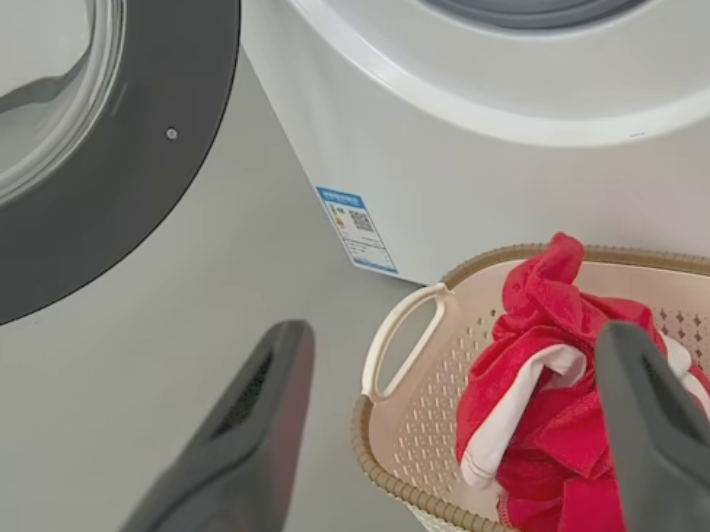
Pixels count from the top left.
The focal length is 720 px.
Q1. Of the point at (580, 203) and the point at (309, 147), which sits deeper in the scene?
A1. The point at (309, 147) is more distant.

Q2. i need the depth for the point at (470, 327)
(Unit: millimetres) Roughly is fine.
A2. Somewhere near 545 mm.

Q3. Estimate how far from the lens the point at (614, 217) is. (Unit: millimetres) Roughly is fine.
A3. The point at (614, 217) sits about 492 mm away.

Q4. Need depth of the point at (112, 360) from the camera. (Unit: millimetres) Roughly is fine.
A4. Depth: 856 mm.

Q5. From the point at (614, 217), how far is the point at (309, 147)? (Unit: millimetres) Roughly is fine.
A5. Just about 310 mm.

Q6. Tell me the distance between the camera and the point at (99, 107). (Unit: millimetres) Roughly is fine.
A6. Looks like 500 mm.

